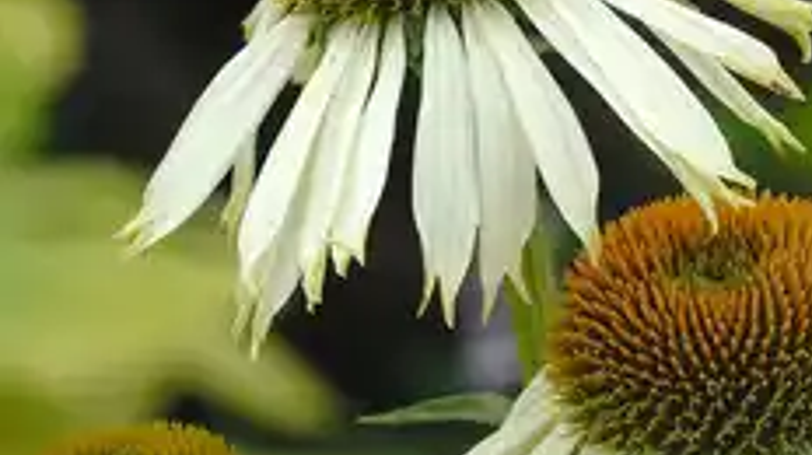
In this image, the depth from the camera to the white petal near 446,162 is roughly 44.4 cm.
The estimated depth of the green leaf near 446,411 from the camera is 47.1 cm.
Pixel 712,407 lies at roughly 46.6 cm from the camera.
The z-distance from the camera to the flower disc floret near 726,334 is 46.8 cm.
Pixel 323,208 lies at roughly 44.6 cm from the camera.
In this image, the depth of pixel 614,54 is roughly 45.2 cm.
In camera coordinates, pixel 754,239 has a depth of 48.0 cm.
